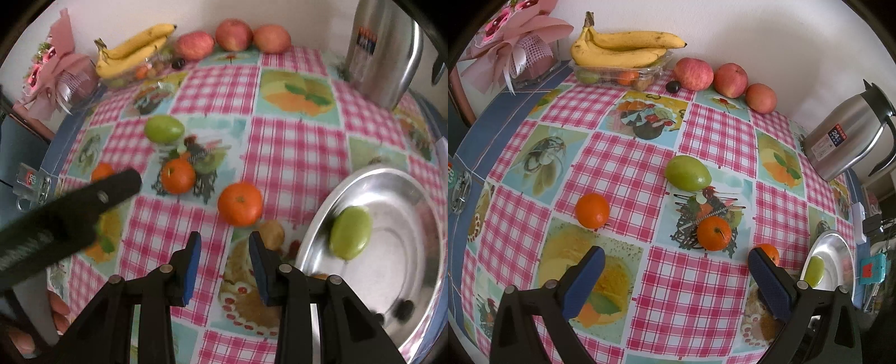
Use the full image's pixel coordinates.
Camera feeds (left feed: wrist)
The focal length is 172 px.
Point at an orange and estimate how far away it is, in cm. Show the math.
Position in the image: (239, 203)
Edges: (217, 204), (263, 204)
Size in pixels = 263 − 217 = 46 px
Real size ≈ 3.9 cm
Distance = focal length × real size / size in pixels = 172 × 3.9 / 46 = 14.6 cm
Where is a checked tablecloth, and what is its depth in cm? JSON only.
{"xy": [294, 156], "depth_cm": 17.0}
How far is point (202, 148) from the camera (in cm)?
19.6
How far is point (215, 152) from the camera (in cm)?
19.1
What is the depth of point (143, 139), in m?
0.224
